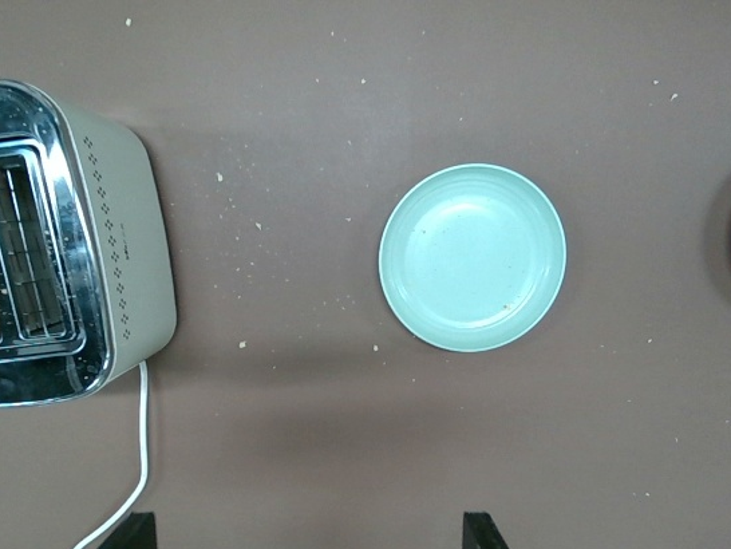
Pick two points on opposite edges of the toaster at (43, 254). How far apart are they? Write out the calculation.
Physical span ≈ 24.0 cm
Edge pixels: (30, 84), (55, 400)
Span in the image = sqrt((55 - 30)^2 + (400 - 84)^2) = 317 px
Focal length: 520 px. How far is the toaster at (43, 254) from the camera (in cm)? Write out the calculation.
Depth = focal length * physical span / span in the image = 520 * 24.0 / 317 = 39.4 cm
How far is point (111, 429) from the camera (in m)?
0.613
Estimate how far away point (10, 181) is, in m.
0.403
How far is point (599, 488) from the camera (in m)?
0.624
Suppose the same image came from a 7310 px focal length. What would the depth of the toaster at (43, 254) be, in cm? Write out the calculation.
Depth = focal length * physical span / span in the image = 7310 * 24.0 / 317 = 553.4 cm
